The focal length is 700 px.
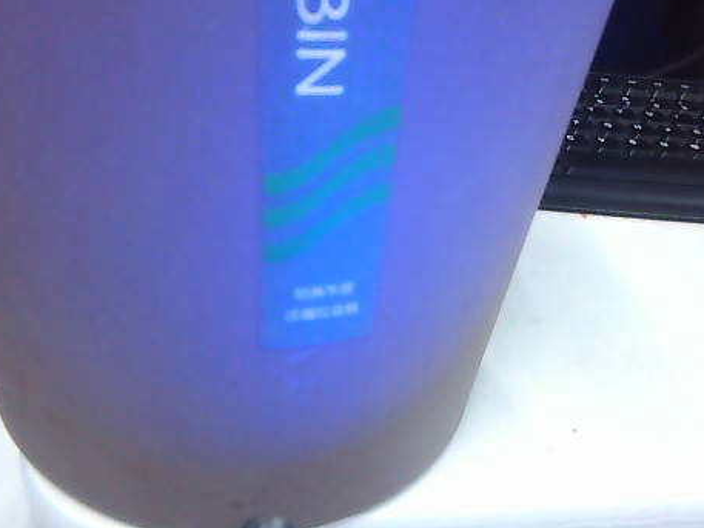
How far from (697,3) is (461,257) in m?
0.46

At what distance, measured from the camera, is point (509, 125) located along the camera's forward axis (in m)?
0.13

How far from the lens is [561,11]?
4.71 inches

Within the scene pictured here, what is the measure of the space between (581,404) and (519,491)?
0.05 metres

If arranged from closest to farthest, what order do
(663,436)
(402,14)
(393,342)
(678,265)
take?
(402,14)
(393,342)
(663,436)
(678,265)

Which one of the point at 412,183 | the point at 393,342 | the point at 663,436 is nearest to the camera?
the point at 412,183

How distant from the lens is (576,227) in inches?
13.65

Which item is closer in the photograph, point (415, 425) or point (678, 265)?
point (415, 425)

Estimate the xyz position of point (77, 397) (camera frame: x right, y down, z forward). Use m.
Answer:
(-0.062, 0.030, 0.157)

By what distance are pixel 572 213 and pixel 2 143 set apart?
29.7cm

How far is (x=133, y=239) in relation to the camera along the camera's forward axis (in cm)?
12.4

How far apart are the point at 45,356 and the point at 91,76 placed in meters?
0.07

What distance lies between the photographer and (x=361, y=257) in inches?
5.25

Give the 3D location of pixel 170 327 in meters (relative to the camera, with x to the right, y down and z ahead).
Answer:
(-0.036, 0.012, 0.137)

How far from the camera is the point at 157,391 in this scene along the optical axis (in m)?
0.15

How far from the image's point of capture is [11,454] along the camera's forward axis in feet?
0.84

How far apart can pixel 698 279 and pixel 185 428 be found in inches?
10.04

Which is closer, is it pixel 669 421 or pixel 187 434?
pixel 187 434

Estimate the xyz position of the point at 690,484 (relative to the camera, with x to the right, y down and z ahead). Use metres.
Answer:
(0.104, 0.068, 0.221)

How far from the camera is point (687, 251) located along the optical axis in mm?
341

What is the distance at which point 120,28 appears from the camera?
9.9 cm

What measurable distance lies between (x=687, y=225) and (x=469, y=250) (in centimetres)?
25.8
